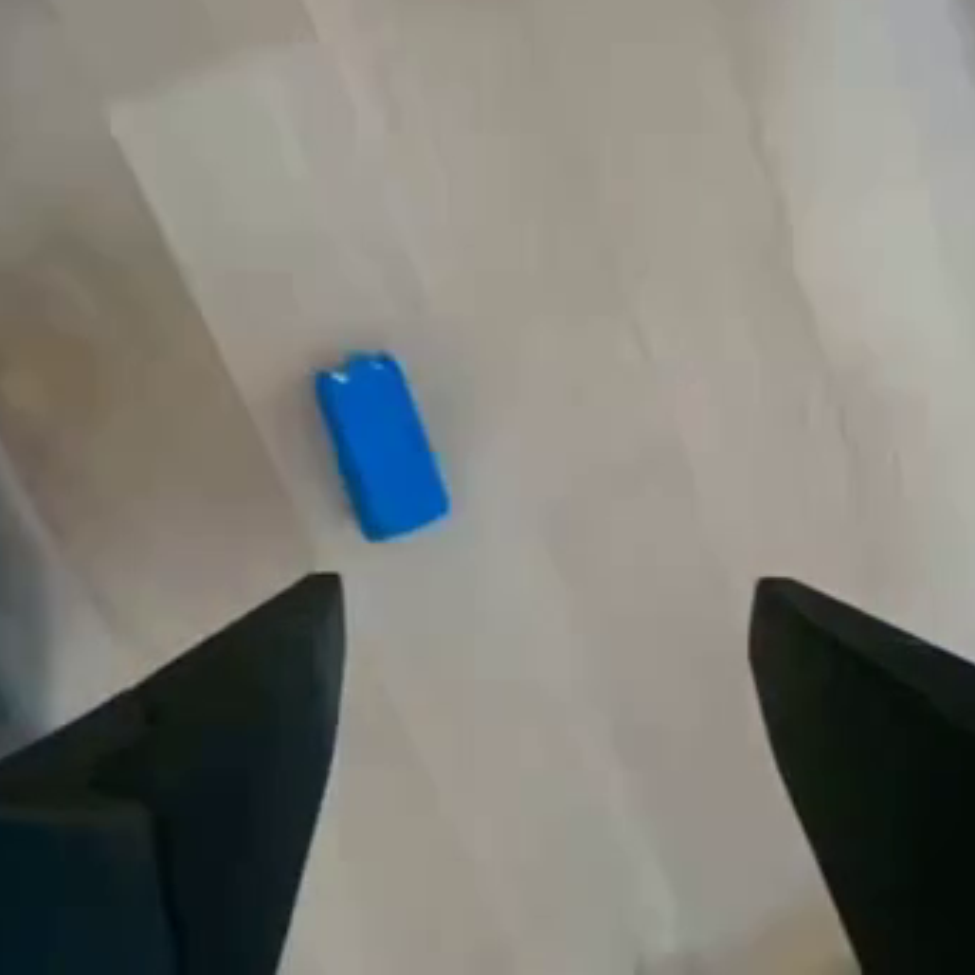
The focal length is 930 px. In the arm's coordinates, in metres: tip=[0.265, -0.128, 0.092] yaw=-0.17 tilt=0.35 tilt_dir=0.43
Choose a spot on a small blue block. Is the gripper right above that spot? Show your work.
Small blue block: at (379, 447)
Spot straight below the gripper: (395, 478)
Offset right in the picture ≈ -0.003 m
Offset up in the picture ≈ 0.007 m
Picture right, in the arm's axes = (cos(yaw), sin(yaw)) = (cos(-0.17), sin(-0.17)) = (0.986, -0.169)
Picture up, in the arm's axes = (-sin(yaw), cos(yaw)) = (0.169, 0.986)
Move = offset right × picture right + offset up × picture up = -0.003 × (0.986, -0.169) + 0.007 × (0.169, 0.986) = (-0.002, 0.007) m
New position = tip + move = (0.265, -0.128) + (-0.002, 0.007) = (0.263, -0.121) m
Distance to move = √((-0.002)² + 0.007²) = 0.007 m
Lined up (within 0.02 m)? 0.007 < 0.02, so yes
